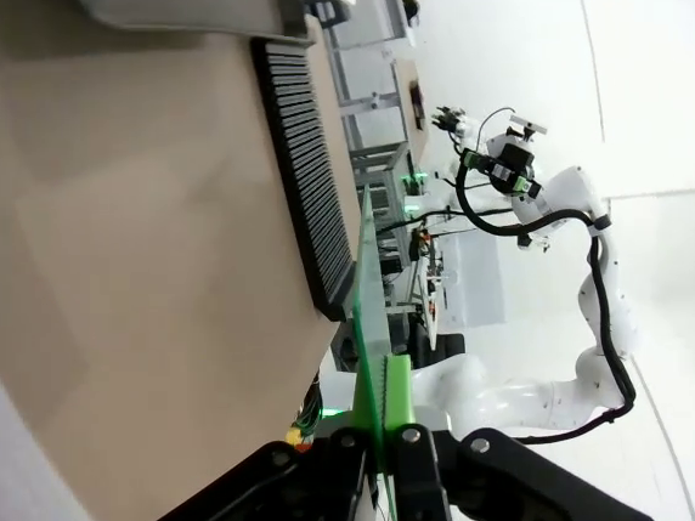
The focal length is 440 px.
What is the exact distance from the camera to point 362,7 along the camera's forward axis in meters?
3.41

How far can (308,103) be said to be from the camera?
70.2cm

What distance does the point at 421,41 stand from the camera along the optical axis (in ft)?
12.19

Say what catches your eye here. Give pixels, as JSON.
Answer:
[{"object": "PCB", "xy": [367, 290]}]

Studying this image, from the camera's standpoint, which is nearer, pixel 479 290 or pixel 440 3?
pixel 479 290

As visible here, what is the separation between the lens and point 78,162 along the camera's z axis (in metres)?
0.28

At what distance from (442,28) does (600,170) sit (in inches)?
80.47

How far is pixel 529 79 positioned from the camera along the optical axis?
361.7 cm

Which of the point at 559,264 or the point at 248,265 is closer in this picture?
the point at 248,265

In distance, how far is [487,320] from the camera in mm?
2485

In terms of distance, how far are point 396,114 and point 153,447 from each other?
388.1cm

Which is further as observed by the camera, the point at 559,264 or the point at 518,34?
the point at 559,264

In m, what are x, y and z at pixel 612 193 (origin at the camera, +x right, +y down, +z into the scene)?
(2.659, -0.669, 3.833)

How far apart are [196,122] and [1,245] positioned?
0.27 metres

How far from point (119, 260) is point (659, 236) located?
493.7cm

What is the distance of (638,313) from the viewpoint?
155.06 inches

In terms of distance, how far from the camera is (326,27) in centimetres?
324.6

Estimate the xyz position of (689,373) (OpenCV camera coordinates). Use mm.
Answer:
(3072, 1011, 3014)
